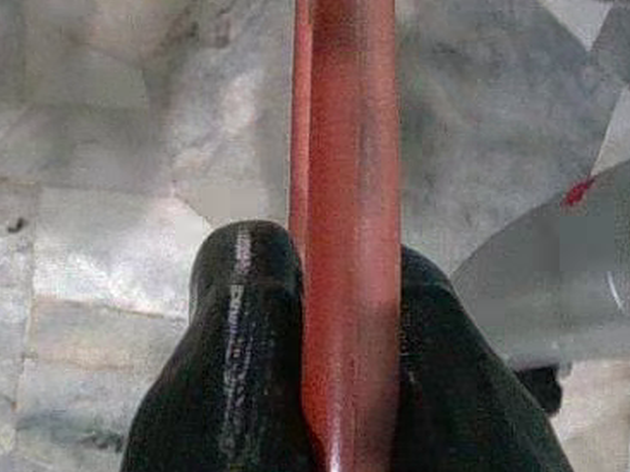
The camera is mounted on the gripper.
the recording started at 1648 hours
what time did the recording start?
it started at 1648 hours.
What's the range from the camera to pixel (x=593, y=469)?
82.6 centimetres
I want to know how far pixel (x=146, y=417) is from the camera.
6.1 centimetres
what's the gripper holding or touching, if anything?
a long reddish bar
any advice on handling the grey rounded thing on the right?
move slowly near its curved edge so you don't bump it or knock it around.
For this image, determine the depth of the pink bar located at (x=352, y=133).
6.5 centimetres
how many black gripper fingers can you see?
two
